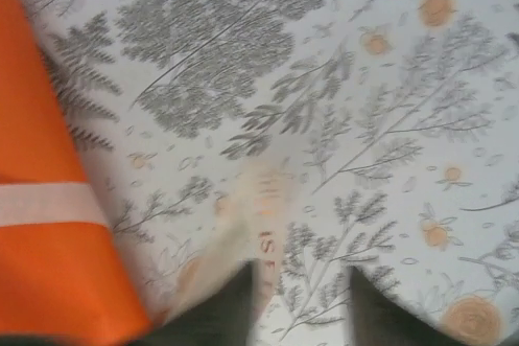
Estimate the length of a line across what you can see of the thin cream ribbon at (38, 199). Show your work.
Physical span ≈ 2.4 cm
Endpoints: (38, 182), (39, 223)
Apparent span = √((39 - 38)² + (223 - 182)²) = 41 px
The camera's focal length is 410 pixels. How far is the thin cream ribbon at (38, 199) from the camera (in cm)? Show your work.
Distance = focal length × physical span / apparent span = 410 × 2.4 / 41 = 24.0 cm
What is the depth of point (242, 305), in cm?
11.1
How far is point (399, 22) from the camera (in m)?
0.266
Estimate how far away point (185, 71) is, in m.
0.270
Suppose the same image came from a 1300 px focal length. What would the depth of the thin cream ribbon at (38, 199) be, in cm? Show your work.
Distance = focal length × physical span / apparent span = 1300 × 2.4 / 41 = 76.1 cm
